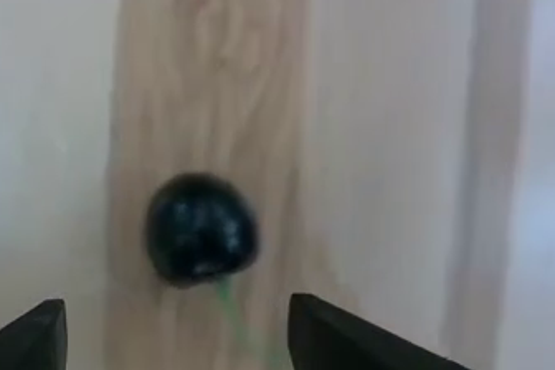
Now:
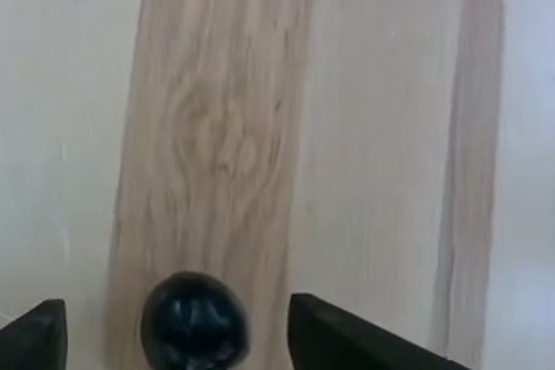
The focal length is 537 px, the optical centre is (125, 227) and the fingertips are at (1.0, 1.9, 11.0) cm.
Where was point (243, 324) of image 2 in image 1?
[253, 225]
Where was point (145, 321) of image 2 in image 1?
[149, 228]
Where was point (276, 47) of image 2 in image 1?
out of view
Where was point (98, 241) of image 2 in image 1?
[94, 148]
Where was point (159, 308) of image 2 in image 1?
[163, 214]
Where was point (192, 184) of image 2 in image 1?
[192, 81]
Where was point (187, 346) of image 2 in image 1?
[194, 250]
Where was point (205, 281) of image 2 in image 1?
[211, 182]
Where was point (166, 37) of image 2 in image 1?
out of view
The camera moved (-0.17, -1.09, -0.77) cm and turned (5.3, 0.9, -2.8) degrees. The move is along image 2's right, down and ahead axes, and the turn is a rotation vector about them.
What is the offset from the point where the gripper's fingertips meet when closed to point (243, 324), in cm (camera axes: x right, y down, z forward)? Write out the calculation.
In image 1: (253, 225)
Lens distortion: small
With the camera's turn undone = (253, 225) rotated by (-5.3, -0.9, 2.8) degrees = (243, 281)
Parallax in y = 281 - 324 = -43 px
Pixels from centre = 281 - 227 = 54 px
Depth = (focal length · move down - pixels from centre · move ahead) / parallax = (537 · (-1.09) - 54 · (-0.77)) / (-43) = (-585.33 - (-41.58)) / (-43) = -543.75 / (-43) = 12.6 cm
Right of the camera = (x - centre x) · depth / focal length = (243 - 125) · 12.6 / 537 = 2.8 cm
Down from the camera = (y - centre y) · depth / focal length = (324 - 227) · 12.6 / 537 = 2.3 cm
From the fingertips = (right, down, depth) - fingertips = (2.8, 2.3, 12.6) - (1.0, 1.9, 11.0) = (1.8, 0.4, 1.6) cm
Would the fingertips close on that exact spot? maybe
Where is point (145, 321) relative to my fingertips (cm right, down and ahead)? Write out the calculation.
In image 1: (149, 228)
Lens distortion: small
With the camera's turn undone = (149, 228) rotated by (-5.3, -0.9, 2.8) degrees = (139, 279)
Parallax in y = 279 - 321 = -42 px
Pixels from centre = 279 - 227 = 52 px
Depth = (focal length · move down - pixels from centre · move ahead) / parallax = (537 · (-1.09) - 52 · (-0.77)) / (-42) = (-585.33 - (-40.04)) / (-42) = -545.29 / (-42) = 13.0 cm
Right of the camera = (x - centre x) · depth / focal length = (145 - 125) · 13.0 / 537 = 0.5 cm
Down from the camera = (y - centre y) · depth / focal length = (321 - 227) · 13.0 / 537 = 2.3 cm
From the fingertips = (right, down, depth) - fingertips = (0.5, 2.3, 13.0) - (1.0, 1.9, 11.0) = (-0.5, 0.4, 2.0) cm
Would the fingertips close on that exact spot? no
